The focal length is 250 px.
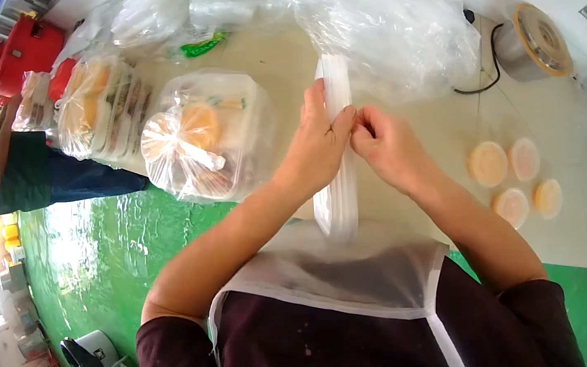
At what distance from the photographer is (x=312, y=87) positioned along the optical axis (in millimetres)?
258

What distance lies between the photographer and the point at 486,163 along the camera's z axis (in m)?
0.391

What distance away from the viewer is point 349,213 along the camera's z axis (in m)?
0.263

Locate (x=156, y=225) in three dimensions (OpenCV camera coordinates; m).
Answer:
(-0.979, 0.284, 1.572)

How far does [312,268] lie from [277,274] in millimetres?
32

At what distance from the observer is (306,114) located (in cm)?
24.8

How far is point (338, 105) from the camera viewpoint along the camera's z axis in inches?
10.29

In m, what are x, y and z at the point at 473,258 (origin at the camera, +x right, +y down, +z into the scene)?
(0.200, 0.086, 0.223)

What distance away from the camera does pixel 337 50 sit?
36.3cm

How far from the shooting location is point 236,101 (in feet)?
1.383

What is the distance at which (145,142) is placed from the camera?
0.437 m

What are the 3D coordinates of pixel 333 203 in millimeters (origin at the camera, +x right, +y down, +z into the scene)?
(42, 21, 262)

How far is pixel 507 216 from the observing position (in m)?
0.377
